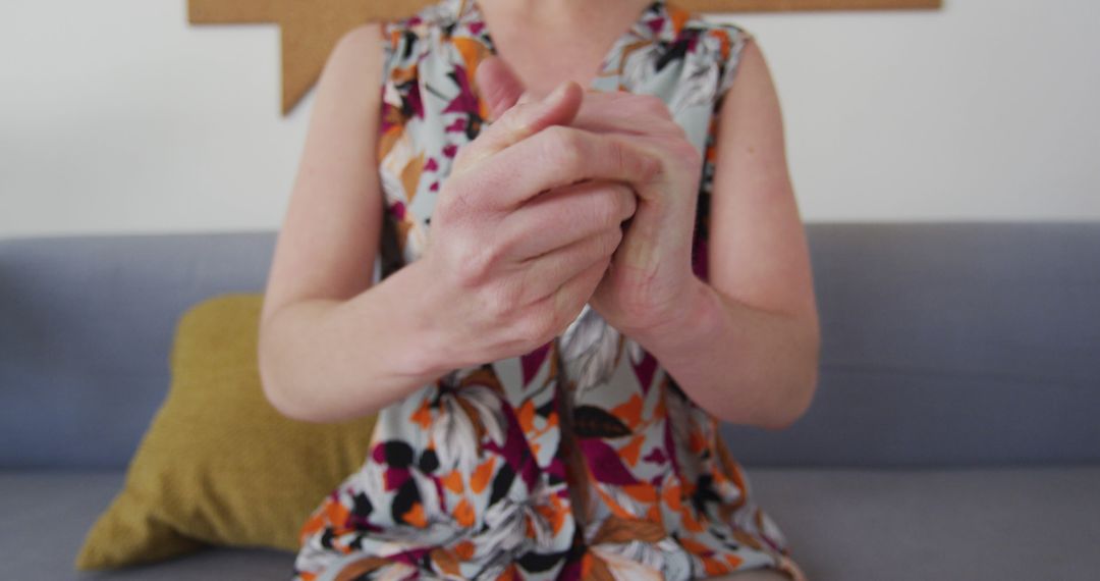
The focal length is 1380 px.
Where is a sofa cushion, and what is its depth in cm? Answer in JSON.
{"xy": [221, 453], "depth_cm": 172.4}
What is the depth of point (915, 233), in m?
2.129
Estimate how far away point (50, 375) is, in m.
2.104
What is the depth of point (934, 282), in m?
2.096
